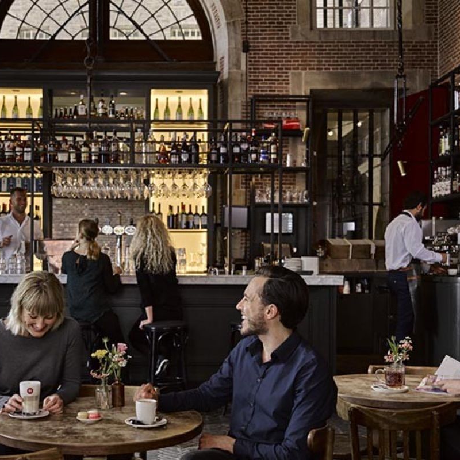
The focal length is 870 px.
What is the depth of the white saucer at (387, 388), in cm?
416.8
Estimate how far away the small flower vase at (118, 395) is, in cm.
364.6
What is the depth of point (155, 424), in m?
3.275
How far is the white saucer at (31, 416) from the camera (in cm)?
342.6
